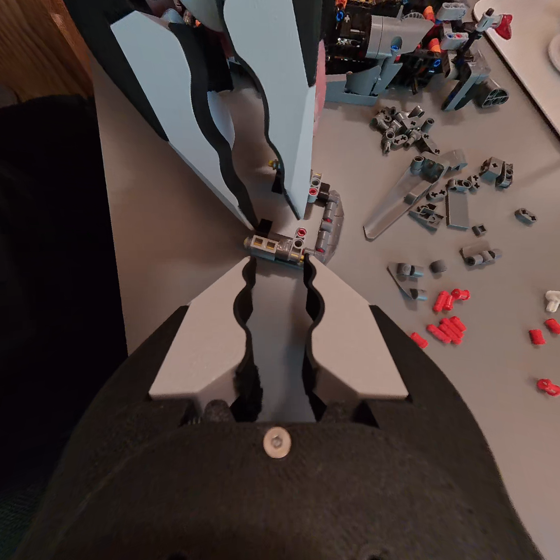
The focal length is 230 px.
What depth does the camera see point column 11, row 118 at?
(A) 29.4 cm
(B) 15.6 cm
A
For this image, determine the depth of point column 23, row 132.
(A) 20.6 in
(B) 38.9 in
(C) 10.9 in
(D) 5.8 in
C
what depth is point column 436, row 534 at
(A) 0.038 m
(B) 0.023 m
A
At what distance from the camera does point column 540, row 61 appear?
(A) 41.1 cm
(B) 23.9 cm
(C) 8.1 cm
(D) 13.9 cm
B
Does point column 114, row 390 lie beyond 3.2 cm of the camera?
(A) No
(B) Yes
B
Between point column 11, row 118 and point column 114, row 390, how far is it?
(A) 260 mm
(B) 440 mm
B
